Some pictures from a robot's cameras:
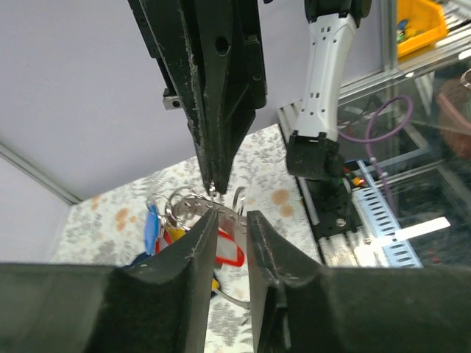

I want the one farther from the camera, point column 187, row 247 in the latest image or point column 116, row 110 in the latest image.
It's point column 116, row 110 in the latest image.
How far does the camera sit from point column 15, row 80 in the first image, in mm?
665 millimetres.
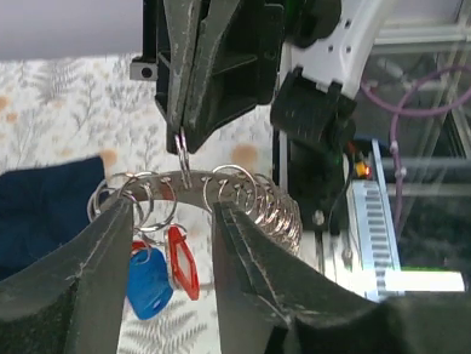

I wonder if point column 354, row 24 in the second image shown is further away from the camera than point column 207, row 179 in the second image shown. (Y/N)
Y
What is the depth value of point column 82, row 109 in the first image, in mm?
It's about 736 millimetres away.
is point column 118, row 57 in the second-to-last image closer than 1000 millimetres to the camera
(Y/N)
Y
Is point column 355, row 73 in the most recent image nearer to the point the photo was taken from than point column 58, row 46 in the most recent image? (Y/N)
Y
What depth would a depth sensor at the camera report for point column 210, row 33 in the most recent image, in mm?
Point column 210, row 33 in the most recent image sits about 185 millimetres away.
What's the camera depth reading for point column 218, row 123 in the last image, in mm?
Roughly 214 millimetres from the viewpoint.
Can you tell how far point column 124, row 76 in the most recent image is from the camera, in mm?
The depth is 785 millimetres.
